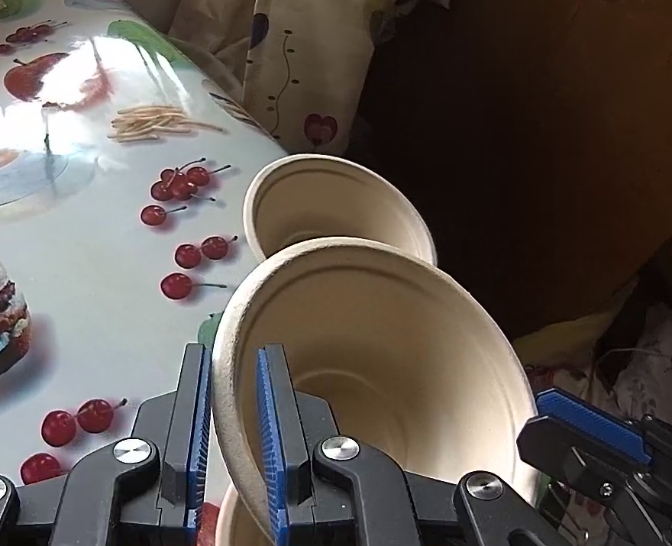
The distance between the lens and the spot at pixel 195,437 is 0.08 m.
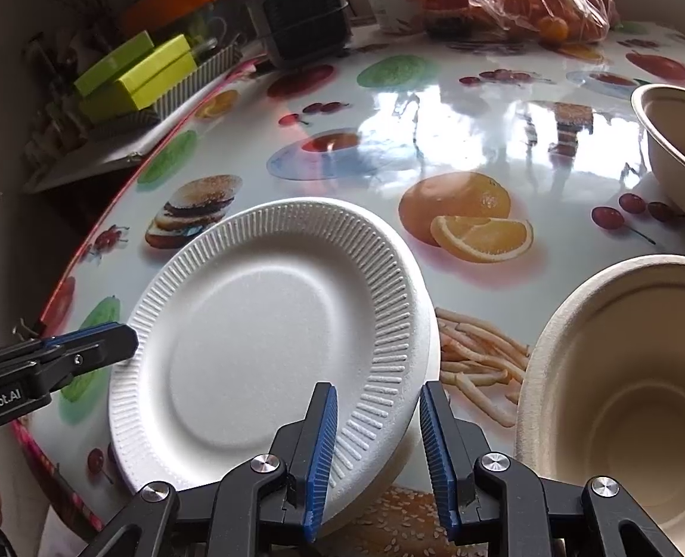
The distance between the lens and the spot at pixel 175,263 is 0.20 m.
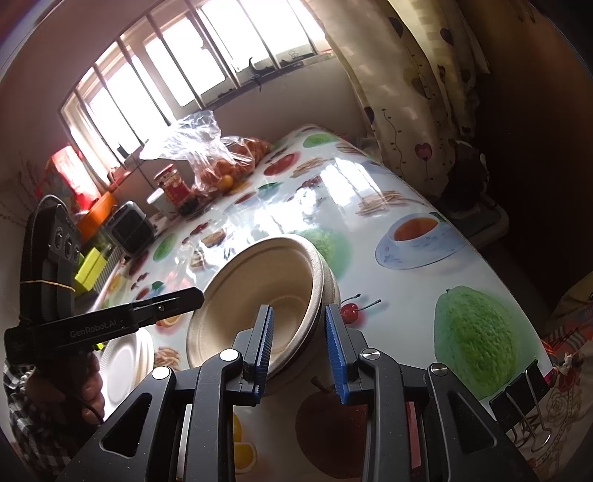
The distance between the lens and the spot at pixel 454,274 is 0.16 m.
